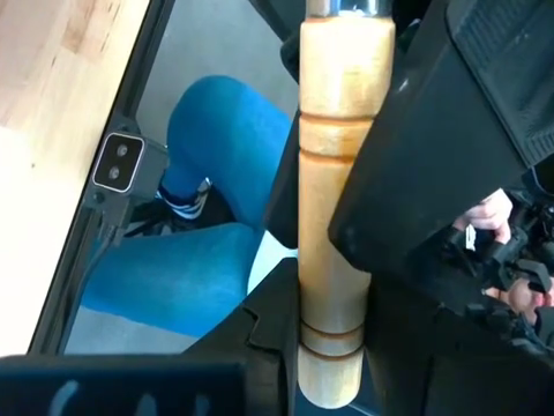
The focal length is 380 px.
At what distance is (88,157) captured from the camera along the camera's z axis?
11.98 inches

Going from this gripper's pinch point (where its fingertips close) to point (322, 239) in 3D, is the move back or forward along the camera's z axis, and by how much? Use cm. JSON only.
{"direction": "back", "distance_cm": 3.1}

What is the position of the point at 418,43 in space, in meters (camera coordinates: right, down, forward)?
(0.027, -0.032, 0.071)

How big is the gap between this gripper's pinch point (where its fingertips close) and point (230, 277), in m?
0.623

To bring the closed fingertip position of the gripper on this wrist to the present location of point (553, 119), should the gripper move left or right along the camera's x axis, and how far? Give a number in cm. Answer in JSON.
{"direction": "right", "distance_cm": 3.9}

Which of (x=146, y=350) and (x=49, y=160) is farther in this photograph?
(x=146, y=350)

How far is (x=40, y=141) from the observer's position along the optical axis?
27.4 cm

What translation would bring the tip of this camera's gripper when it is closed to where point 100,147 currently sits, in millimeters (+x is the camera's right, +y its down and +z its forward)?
(-155, -69, 195)

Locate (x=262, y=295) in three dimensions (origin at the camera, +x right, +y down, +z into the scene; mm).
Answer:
(-3, 18, 77)

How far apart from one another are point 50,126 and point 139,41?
0.345 feet

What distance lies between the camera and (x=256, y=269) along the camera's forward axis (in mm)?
740

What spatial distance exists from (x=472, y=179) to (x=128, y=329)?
4.770 feet

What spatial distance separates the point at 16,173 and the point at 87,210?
58 mm

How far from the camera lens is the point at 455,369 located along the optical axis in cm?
4.8

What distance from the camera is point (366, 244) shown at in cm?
7.1

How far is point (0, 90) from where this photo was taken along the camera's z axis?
0.249 metres

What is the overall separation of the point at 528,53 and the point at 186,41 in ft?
4.262

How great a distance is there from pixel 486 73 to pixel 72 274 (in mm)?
329

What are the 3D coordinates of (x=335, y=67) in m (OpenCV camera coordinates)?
(0.010, -0.025, 0.066)

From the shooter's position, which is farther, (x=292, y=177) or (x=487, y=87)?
(x=292, y=177)

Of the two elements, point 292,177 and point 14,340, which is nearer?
point 292,177

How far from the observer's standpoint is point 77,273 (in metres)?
0.311

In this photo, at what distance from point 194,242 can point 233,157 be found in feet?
0.581

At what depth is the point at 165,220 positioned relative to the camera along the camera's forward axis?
1024 millimetres

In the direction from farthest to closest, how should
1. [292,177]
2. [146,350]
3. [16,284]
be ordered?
[146,350] > [16,284] > [292,177]

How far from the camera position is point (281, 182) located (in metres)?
0.103

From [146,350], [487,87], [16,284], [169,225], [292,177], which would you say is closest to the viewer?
[487,87]
